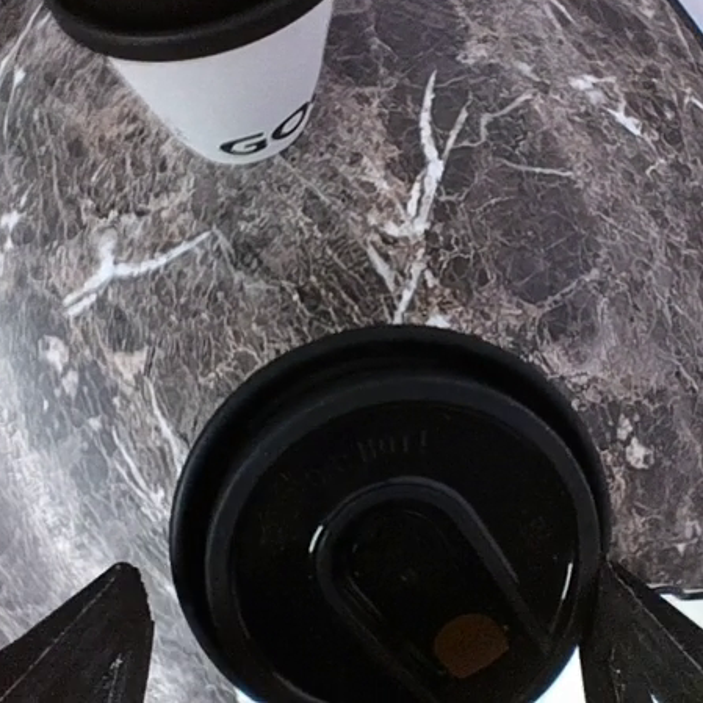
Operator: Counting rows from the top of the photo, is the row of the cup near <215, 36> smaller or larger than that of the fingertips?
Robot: The row number is smaller for the cup near <215, 36>.
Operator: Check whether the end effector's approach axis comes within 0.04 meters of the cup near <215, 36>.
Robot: Nope.
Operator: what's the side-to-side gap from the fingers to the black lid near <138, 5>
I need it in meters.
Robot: I'd say 0.051 meters left.
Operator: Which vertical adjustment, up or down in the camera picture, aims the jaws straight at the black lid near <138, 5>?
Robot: In the picture, up.
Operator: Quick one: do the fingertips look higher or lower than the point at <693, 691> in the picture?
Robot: In the picture, the fingertips appear higher than the point at <693, 691>.
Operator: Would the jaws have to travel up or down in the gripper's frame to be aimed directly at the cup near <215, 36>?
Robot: You'd move up.
